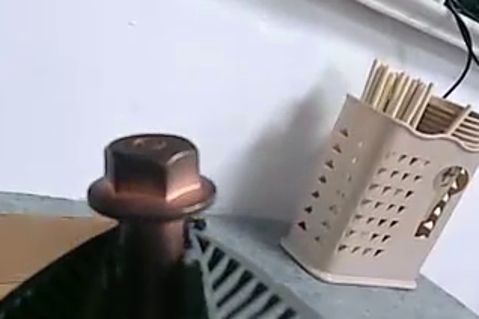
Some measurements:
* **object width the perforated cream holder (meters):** 0.139
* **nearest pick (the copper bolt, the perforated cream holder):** copper bolt
